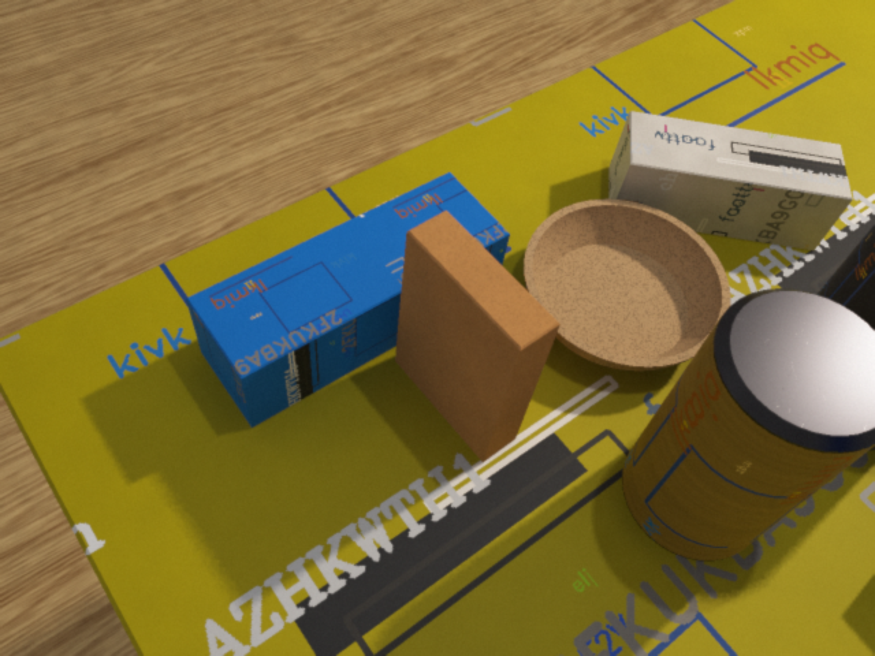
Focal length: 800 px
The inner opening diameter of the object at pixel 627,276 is 10 centimeters.
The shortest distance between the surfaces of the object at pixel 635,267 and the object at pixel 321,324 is 1 centimeter.
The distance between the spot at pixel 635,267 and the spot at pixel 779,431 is 20 centimeters.
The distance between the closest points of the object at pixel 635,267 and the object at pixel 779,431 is 2 centimeters.
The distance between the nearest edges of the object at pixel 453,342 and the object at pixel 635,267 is 4 centimeters.
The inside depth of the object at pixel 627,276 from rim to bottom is 2 centimeters.
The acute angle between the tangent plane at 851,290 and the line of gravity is 0 deg.
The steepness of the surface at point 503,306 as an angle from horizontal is 0 deg.
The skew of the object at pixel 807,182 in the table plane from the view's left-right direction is 7 deg.
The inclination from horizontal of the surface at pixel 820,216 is 90 deg.
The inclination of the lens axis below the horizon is 56 deg.
